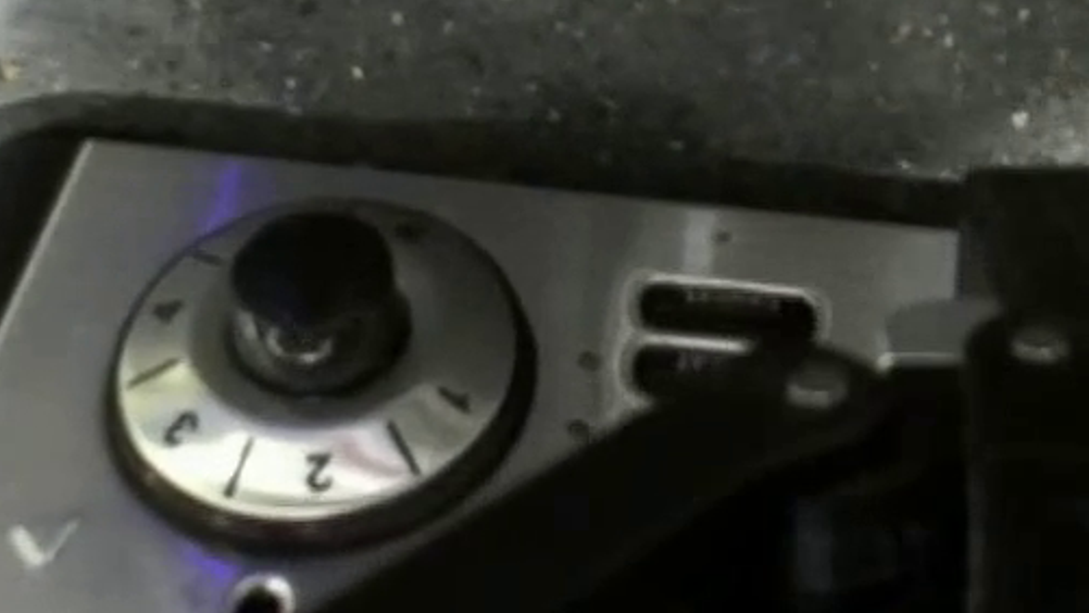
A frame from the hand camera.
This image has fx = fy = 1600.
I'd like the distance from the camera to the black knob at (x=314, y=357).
18.6 cm
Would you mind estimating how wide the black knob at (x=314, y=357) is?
2.0 cm
